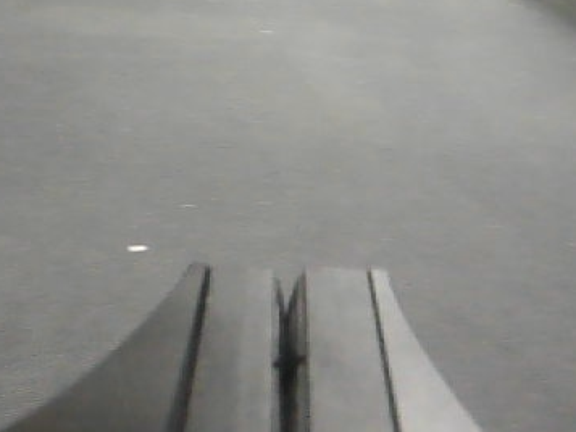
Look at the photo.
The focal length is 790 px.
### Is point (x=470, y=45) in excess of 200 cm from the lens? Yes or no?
no

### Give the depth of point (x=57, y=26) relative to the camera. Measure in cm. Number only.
63.2

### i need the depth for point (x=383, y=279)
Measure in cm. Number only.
10.6

